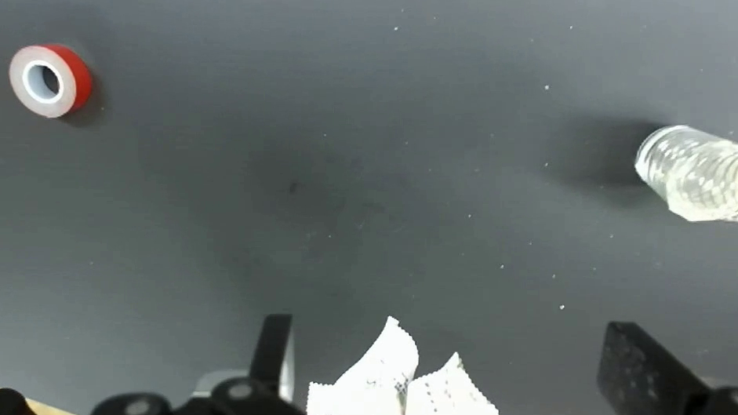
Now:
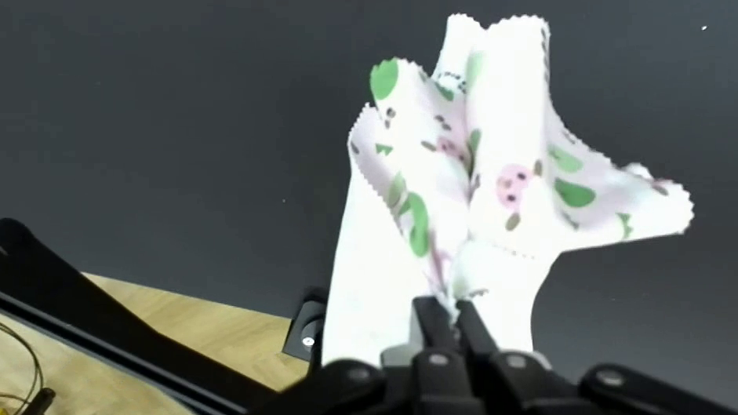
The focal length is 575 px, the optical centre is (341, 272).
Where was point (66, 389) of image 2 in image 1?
out of view
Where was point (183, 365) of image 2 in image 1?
out of view
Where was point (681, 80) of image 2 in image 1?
[549, 335]
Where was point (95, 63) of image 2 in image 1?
[96, 246]
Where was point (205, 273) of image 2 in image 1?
out of view
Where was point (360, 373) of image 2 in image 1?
on the gripper
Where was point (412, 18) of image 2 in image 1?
[357, 261]
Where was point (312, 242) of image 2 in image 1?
hidden
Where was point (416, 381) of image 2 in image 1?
on the gripper
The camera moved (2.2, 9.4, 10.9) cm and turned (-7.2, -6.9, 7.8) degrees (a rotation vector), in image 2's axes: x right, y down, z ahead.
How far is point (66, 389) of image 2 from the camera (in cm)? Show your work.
Same point in image 1: out of view, so can't triangulate
Estimated depth ≈ 184.7 cm
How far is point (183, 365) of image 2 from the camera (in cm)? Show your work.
Same point in image 1: out of view, so can't triangulate
Estimated depth ≈ 36.8 cm
